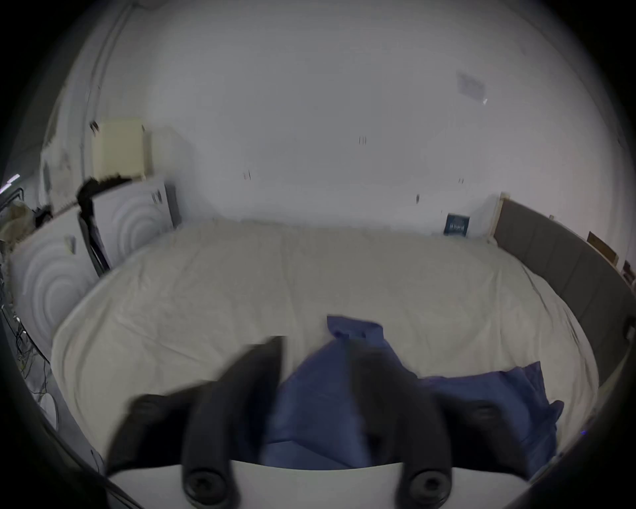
shirt position in the image:
(309, 396)
